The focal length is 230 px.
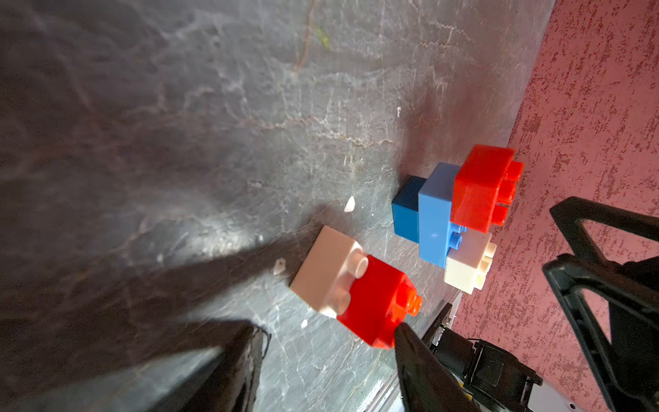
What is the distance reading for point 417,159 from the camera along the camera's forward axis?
17.5cm

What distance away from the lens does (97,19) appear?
4.3 cm

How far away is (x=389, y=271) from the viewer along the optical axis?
4.07 inches

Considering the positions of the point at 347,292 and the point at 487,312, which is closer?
the point at 347,292

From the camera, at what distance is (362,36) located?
9.6cm

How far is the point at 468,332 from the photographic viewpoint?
2.368 feet

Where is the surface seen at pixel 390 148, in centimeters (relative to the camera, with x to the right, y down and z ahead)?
(3.8, -3.2, 14.0)

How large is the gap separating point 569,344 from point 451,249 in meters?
0.74

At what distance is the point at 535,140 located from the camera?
22.95 inches

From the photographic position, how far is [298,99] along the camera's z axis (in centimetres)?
8.1

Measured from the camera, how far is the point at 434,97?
0.17m

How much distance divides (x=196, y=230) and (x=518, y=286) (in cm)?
82.1

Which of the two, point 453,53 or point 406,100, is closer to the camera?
point 406,100

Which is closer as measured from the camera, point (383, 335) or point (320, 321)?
point (383, 335)

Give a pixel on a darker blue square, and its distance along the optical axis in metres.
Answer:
(406,210), 0.159 metres

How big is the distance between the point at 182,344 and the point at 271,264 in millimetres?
36

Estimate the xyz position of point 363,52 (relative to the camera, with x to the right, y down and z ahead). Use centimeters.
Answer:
(1.6, -6.2, 10.0)

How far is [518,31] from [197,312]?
0.45 metres
